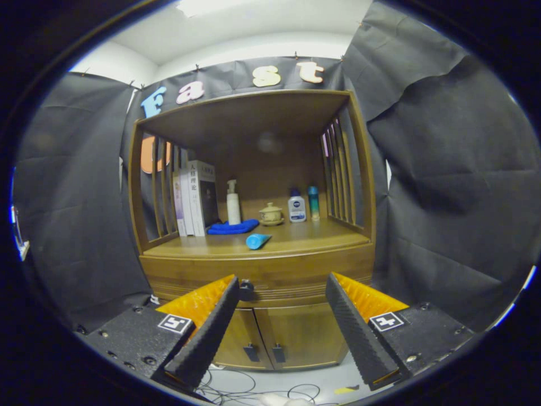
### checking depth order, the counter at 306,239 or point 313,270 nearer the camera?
point 313,270

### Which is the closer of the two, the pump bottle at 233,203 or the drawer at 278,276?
drawer

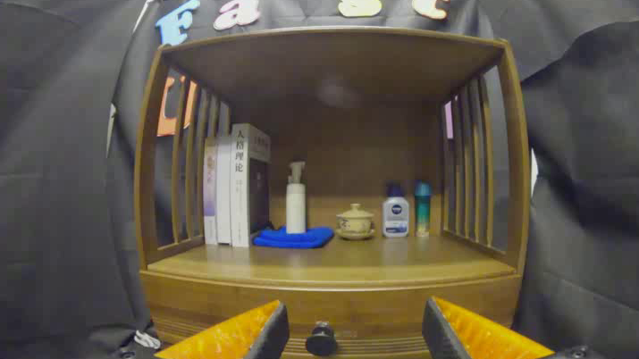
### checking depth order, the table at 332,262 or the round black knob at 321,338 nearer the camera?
round black knob

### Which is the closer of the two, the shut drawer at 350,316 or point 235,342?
point 235,342

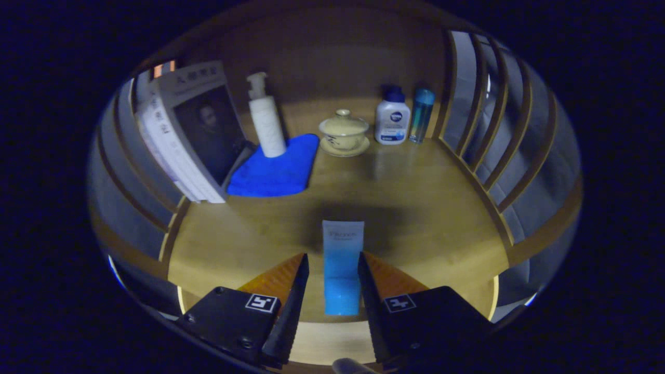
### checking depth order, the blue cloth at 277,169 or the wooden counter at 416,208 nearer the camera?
wooden counter

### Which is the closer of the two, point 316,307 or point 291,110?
point 316,307

